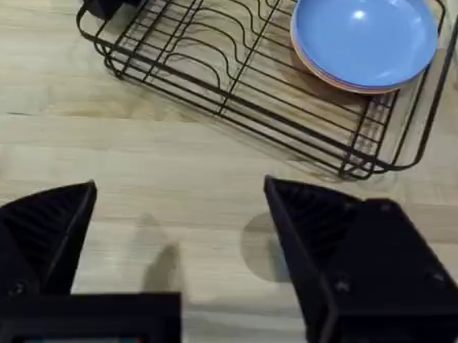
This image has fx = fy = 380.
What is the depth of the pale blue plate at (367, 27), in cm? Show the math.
Real size ≈ 18.1 cm
Edge pixels: (291, 33), (437, 33)
Apparent size = 437 − 291 = 146 px
Distance from the camera = focal length × real size / apparent size = 380 × 18.1 / 146 = 47.1 cm
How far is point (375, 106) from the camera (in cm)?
49.1
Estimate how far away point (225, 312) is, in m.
0.402
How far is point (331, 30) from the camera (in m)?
0.499
